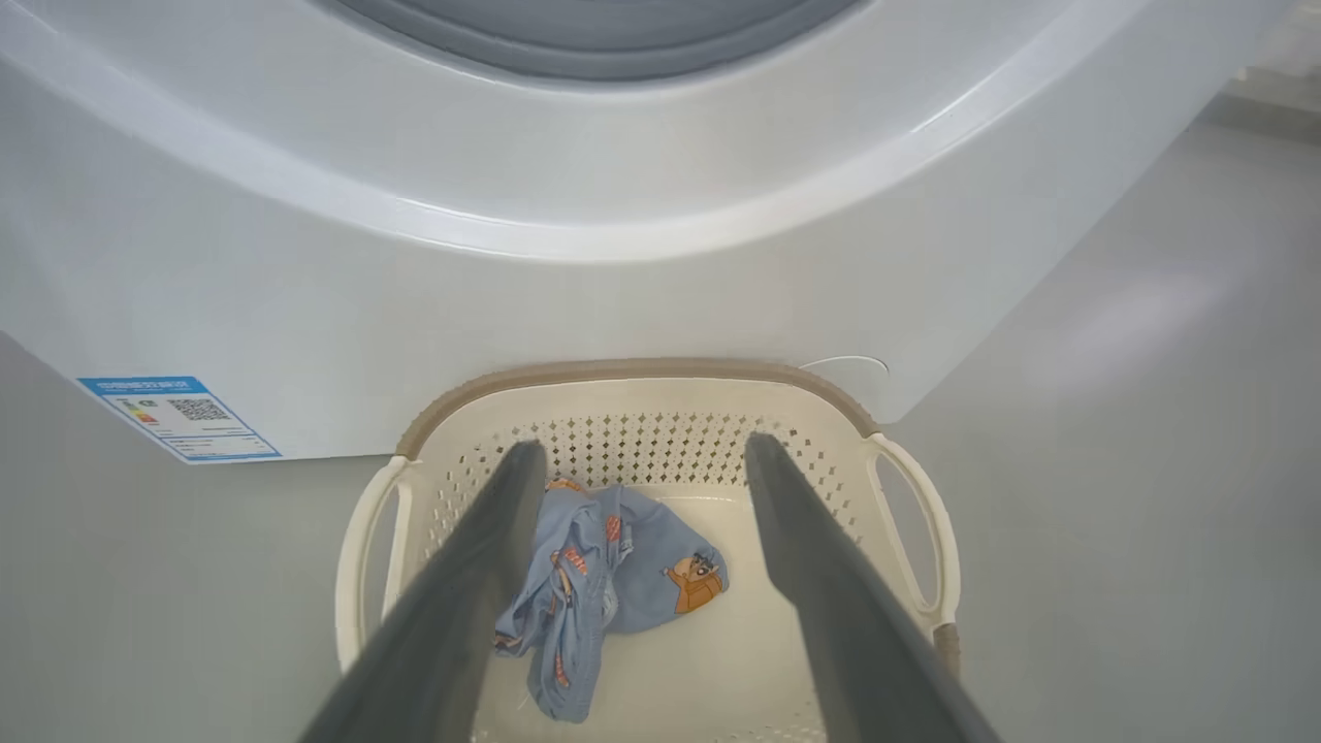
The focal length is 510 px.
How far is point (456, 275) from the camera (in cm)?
25.7
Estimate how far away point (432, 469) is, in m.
0.301
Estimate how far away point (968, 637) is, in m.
0.405
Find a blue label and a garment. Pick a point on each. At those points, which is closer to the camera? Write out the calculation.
Blue label: at (175, 418), depth ~ 32.1 cm
Garment: at (610, 577), depth ~ 36.5 cm
Compare the depths: 32.1 < 36.5
Answer: blue label
